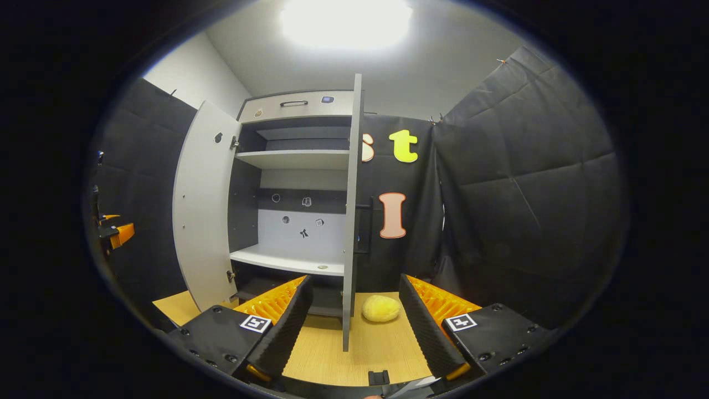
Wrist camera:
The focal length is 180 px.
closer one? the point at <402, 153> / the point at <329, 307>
The point at <329, 307>
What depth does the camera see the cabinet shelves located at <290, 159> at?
0.623 m
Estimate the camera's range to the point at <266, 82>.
1.405 m
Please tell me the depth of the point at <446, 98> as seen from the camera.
1.503 m
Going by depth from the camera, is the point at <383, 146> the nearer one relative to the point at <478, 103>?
No
